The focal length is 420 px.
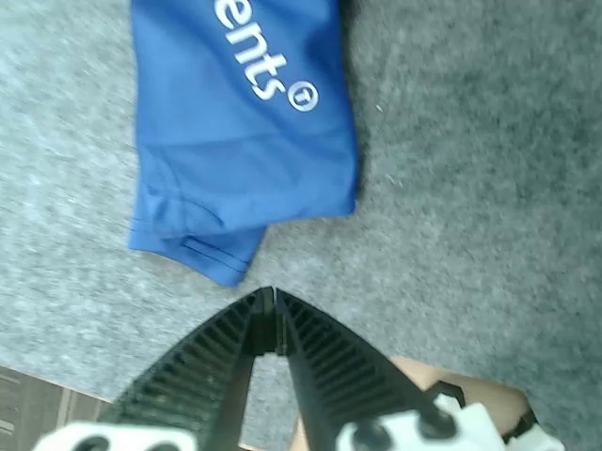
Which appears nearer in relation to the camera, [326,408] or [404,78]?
[326,408]

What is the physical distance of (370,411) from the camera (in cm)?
8.2

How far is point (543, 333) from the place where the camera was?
226 mm

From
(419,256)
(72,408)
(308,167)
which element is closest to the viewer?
(308,167)

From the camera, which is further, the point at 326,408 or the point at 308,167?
the point at 308,167

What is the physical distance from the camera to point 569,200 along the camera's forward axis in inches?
8.31

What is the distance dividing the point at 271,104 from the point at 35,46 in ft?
0.47

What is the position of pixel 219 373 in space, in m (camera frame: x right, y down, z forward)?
(-0.017, 0.032, 0.093)

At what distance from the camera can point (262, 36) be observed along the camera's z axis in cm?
17.1

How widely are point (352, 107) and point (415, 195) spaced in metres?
0.06

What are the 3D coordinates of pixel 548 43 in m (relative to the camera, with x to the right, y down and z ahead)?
(0.116, -0.085, 0.198)

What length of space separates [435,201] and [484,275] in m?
0.05

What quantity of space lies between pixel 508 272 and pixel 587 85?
0.10 m

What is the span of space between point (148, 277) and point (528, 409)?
0.23 meters

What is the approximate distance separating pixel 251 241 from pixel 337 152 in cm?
6.6

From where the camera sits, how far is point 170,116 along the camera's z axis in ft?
0.66

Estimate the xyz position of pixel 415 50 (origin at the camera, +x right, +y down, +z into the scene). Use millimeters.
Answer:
(56, -85, 205)

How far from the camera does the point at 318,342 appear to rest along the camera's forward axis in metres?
0.11

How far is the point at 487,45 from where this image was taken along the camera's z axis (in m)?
0.20

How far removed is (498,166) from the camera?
212 mm

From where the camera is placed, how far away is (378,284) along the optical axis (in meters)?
0.23

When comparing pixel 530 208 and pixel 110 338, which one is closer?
pixel 530 208

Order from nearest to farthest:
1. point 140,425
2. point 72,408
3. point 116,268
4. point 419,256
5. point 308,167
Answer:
point 140,425
point 308,167
point 419,256
point 116,268
point 72,408
